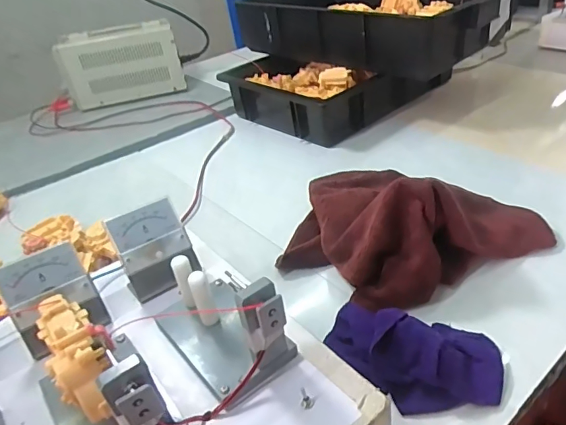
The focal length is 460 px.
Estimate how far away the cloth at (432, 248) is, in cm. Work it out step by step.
Opposite edges: (313, 179), (535, 251)
Actual size ≈ 27.1 cm
Size in pixels = √((535 - 313)² + (251 - 179)²) = 233 px
Depth = focal length · actual size / size in pixels = 460 · 27.1 / 233 = 53.5 cm
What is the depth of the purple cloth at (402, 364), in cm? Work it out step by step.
Opposite edges: (323, 340), (502, 393)
Actual size ≈ 16.9 cm
Size in pixels = √((502 - 323)² + (393 - 340)²) = 187 px
Depth = focal length · actual size / size in pixels = 460 · 16.9 / 187 = 41.6 cm
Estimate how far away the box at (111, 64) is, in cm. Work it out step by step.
Opposite edges: (60, 75), (178, 52)
Actual size ≈ 26.9 cm
Size in pixels = √((178 - 60)² + (75 - 52)²) = 120 px
Depth = focal length · actual size / size in pixels = 460 · 26.9 / 120 = 103.1 cm
